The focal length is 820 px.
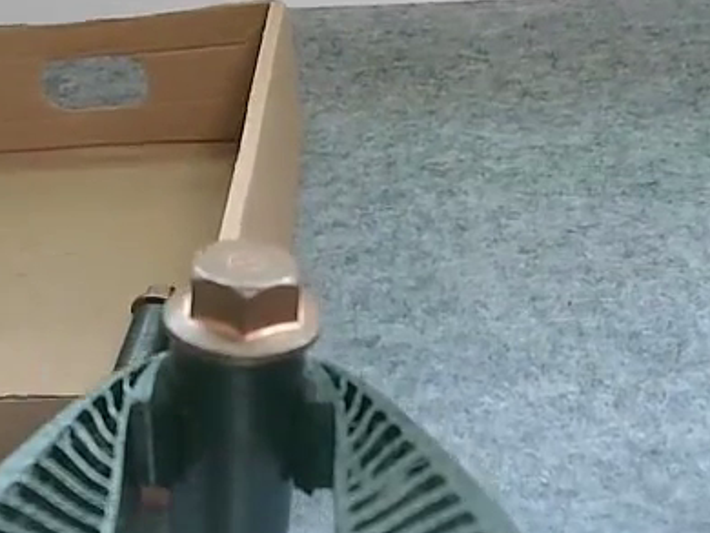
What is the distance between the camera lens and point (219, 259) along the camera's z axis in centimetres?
11.0

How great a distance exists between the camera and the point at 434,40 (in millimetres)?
404

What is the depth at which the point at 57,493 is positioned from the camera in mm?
95

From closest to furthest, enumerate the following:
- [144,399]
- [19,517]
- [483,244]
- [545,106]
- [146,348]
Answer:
[19,517], [144,399], [146,348], [483,244], [545,106]

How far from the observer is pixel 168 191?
0.356 meters

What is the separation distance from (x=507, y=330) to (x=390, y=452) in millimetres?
182

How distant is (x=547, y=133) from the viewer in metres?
0.347

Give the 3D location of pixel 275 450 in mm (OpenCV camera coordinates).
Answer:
(-11, 26, 117)

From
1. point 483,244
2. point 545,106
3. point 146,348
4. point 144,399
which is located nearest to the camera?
point 144,399

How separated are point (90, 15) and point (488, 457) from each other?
0.337m

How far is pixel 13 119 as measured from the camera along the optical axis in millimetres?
374

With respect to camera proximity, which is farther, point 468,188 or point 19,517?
point 468,188

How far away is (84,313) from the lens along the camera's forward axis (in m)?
0.318

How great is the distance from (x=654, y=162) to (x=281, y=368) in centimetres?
25.9

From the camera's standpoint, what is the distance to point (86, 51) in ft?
1.118

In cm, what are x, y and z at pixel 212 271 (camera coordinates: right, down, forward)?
(-1.9, 0.1, 10.7)

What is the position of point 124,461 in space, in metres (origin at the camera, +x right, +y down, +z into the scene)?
(-0.029, 0.024, 0.104)

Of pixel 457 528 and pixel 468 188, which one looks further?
pixel 468 188

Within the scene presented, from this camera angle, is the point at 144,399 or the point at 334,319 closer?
the point at 144,399

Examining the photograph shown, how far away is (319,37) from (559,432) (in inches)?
9.91

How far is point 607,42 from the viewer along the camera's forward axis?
0.387 meters

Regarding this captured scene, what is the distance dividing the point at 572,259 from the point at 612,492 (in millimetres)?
89

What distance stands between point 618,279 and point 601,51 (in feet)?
0.461
